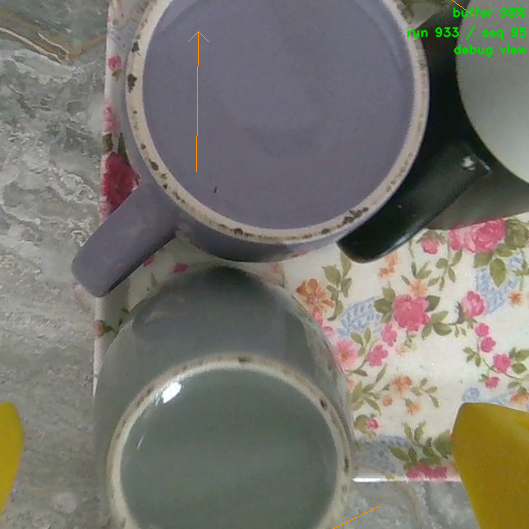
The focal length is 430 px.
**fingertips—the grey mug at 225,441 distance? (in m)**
0.004 m

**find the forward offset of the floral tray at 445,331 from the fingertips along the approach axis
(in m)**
0.099 m

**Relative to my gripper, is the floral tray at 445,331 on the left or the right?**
right

